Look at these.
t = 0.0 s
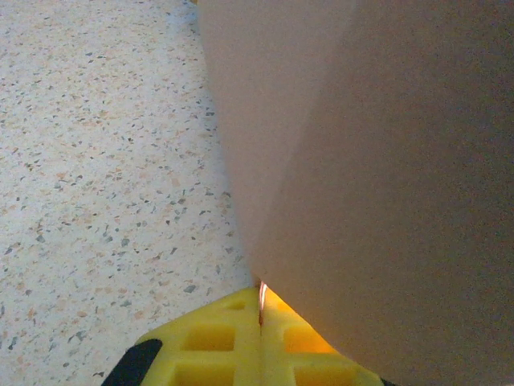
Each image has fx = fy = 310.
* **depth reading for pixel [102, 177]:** 14.9 cm
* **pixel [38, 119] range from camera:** 17.2 cm
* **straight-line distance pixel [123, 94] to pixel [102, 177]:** 6.3 cm
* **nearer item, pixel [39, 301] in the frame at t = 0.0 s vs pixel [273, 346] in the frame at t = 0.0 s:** pixel [273, 346] in the frame at t = 0.0 s
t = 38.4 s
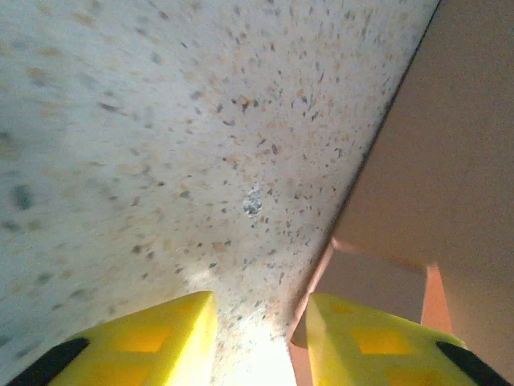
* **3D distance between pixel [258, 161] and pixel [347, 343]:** 6.1 cm
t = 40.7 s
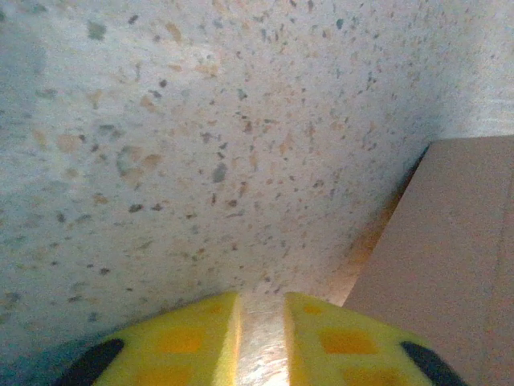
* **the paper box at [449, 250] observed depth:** 11.3 cm
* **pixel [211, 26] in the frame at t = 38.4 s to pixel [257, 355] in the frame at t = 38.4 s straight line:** 12.0 cm
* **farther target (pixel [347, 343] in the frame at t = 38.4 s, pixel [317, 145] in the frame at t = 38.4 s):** pixel [317, 145] in the frame at t = 38.4 s
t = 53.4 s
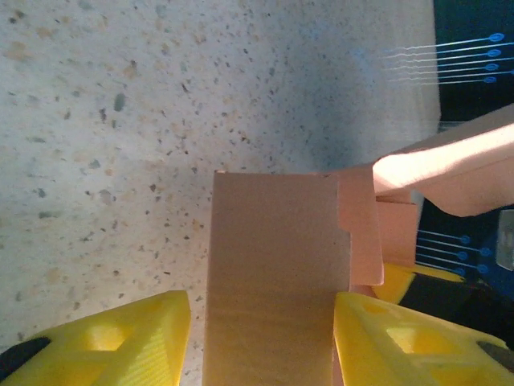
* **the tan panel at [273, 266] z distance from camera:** 9.0 cm
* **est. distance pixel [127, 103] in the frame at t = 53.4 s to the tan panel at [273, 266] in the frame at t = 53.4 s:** 6.6 cm
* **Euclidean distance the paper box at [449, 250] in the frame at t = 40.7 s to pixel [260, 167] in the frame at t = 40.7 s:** 7.9 cm
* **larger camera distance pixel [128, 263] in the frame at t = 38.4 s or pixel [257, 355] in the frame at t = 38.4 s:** pixel [257, 355] in the frame at t = 38.4 s
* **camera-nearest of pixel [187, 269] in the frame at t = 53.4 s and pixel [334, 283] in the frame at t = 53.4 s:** pixel [334, 283] in the frame at t = 53.4 s
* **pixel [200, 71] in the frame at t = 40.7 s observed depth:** 6.8 cm
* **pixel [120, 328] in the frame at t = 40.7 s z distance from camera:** 7.0 cm
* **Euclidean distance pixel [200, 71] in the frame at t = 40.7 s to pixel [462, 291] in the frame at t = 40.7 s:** 10.2 cm
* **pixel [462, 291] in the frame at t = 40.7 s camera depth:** 9.9 cm
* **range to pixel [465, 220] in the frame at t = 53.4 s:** 69.9 cm
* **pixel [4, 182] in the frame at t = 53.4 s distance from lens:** 7.3 cm
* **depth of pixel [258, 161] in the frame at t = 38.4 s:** 10.4 cm
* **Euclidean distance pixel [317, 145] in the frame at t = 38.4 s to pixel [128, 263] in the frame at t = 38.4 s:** 7.8 cm
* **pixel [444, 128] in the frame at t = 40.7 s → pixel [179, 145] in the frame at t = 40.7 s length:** 18.5 cm
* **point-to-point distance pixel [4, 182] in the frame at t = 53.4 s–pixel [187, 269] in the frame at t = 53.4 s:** 7.0 cm
